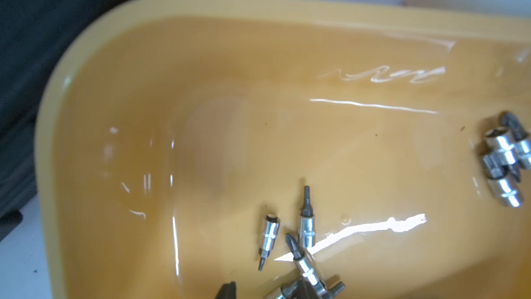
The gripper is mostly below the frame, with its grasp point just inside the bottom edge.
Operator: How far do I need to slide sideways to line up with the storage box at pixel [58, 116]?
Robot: Left 59 mm.
